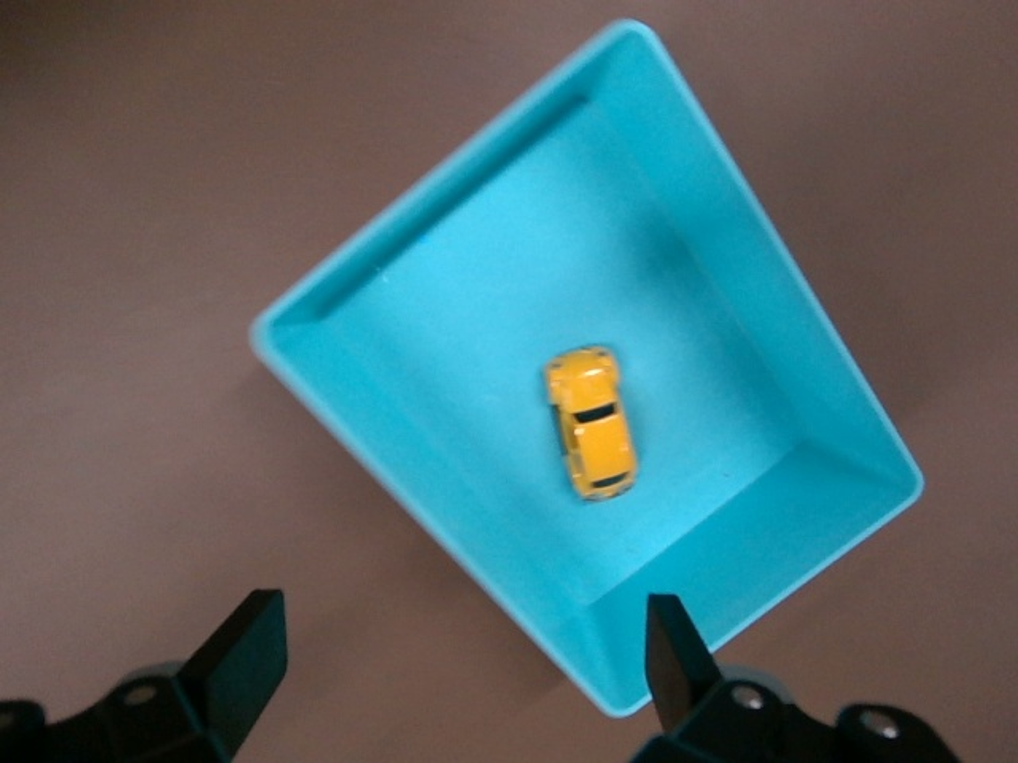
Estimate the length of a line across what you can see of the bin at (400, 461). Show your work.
True size ≈ 24.2 cm
Edges: (429, 531), (784, 246)
Apparent size = √((784 − 429)² + (531 − 246)²) = 455 px
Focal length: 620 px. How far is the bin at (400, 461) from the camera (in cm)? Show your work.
Depth = focal length × true size ÷ apparent size = 620 × 24.2 ÷ 455 = 33.0 cm
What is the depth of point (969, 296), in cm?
45.2
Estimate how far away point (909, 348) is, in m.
0.46
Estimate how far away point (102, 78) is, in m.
0.35
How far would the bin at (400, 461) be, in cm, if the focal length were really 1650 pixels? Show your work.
Depth = focal length × true size ÷ apparent size = 1650 × 24.2 ÷ 455 = 87.8 cm
